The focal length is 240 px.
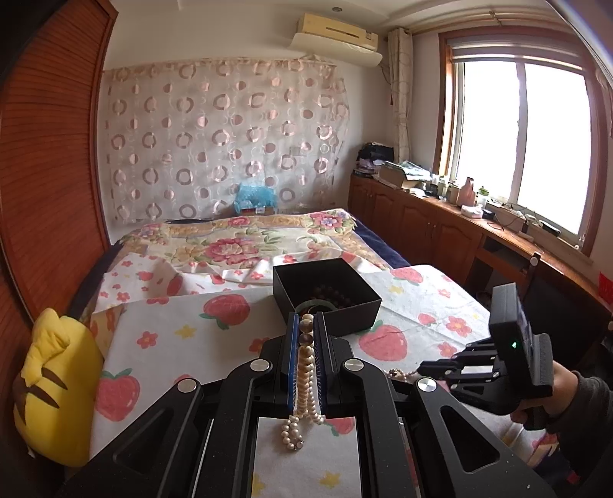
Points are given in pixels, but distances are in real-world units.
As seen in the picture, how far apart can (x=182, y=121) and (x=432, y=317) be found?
2128 millimetres

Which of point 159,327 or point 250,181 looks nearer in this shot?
point 159,327

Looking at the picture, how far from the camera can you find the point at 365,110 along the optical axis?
2.019m

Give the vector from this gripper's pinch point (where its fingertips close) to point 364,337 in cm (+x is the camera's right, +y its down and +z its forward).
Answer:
(8.6, 7.9, 19.9)

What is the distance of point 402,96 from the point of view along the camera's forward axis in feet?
5.557

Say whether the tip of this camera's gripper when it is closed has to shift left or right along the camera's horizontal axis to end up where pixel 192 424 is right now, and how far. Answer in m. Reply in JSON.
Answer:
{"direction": "left", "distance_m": 0.033}

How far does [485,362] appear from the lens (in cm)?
19.9

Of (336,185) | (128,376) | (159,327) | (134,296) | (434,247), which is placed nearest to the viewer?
(128,376)

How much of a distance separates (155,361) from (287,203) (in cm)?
208.1

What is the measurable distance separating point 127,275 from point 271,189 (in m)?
1.587

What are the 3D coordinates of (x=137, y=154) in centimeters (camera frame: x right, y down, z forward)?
(-145.0, -90.6, 148.7)

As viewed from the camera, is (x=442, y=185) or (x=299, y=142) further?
(x=299, y=142)

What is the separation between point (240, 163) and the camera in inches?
75.59

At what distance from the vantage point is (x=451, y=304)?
1.329ft

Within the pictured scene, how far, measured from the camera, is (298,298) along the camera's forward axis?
39.3 centimetres

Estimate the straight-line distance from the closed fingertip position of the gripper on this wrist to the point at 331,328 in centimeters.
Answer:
19.2

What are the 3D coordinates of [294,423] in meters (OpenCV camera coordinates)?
(-0.013, 0.172, 0.206)

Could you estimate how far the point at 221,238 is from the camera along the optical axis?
122.8cm

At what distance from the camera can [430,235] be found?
1.489 metres

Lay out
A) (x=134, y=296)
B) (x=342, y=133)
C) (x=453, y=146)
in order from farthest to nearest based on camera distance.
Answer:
(x=342, y=133), (x=453, y=146), (x=134, y=296)

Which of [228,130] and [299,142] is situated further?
[299,142]

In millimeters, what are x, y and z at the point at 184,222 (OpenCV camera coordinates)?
(-767, -237, 1331)

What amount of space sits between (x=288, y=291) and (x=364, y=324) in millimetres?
141

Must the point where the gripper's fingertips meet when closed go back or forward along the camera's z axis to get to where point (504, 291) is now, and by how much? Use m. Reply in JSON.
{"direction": "forward", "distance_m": 0.039}

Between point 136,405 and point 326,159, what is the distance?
227.6 cm

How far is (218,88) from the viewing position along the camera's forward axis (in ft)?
4.903

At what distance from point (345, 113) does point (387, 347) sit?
228.4 cm
